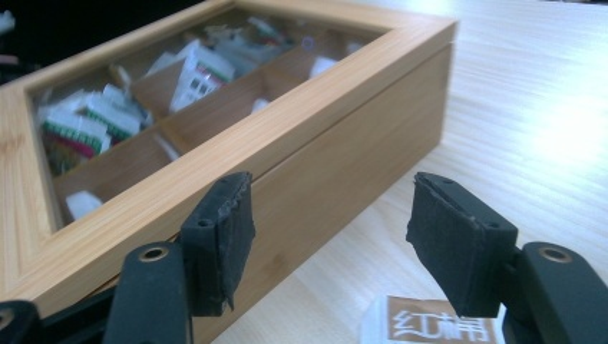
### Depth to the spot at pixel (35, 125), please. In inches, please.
7.2

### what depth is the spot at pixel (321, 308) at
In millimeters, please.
160

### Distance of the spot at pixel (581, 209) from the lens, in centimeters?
16.9

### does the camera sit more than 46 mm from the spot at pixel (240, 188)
Yes.

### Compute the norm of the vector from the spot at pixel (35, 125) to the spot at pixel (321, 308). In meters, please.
0.197

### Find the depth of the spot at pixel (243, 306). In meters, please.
0.161

